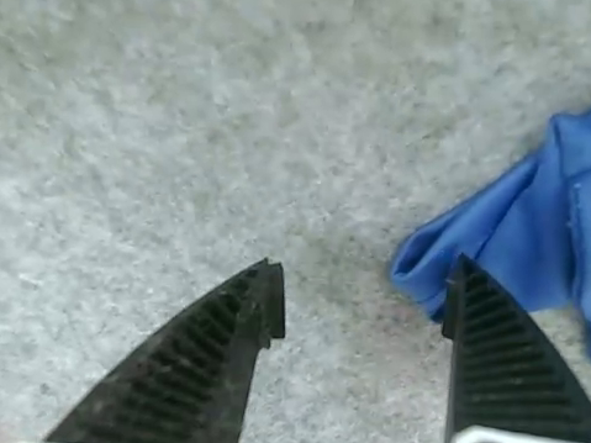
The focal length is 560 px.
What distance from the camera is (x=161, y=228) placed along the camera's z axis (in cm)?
12.7

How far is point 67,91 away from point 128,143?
0.049 feet

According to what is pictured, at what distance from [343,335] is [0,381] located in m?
0.091

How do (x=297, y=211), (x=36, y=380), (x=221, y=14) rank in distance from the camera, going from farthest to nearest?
1. (x=36, y=380)
2. (x=297, y=211)
3. (x=221, y=14)

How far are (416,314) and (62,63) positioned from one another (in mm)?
95

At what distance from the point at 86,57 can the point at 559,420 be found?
103 mm

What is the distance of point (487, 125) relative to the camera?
111 millimetres

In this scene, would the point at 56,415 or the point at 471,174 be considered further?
the point at 56,415

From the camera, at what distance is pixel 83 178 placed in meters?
0.121

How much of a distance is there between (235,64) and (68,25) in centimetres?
3.1

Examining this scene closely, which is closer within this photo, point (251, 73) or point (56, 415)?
point (251, 73)

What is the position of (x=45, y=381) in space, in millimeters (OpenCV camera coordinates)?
(-65, 42, 151)

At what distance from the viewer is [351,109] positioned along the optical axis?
111mm

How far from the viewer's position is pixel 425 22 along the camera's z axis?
10.1 centimetres

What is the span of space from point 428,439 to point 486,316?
69mm

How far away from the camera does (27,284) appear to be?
13.6 centimetres

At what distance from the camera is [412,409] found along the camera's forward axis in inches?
6.01

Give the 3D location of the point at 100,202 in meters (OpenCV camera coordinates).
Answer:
(-0.042, -0.004, 0.124)

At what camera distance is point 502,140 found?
112mm

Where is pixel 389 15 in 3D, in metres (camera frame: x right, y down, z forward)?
(0.017, -0.038, 0.101)

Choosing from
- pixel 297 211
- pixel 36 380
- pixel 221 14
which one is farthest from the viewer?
pixel 36 380

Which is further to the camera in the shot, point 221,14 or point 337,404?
point 337,404

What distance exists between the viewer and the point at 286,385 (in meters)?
0.149
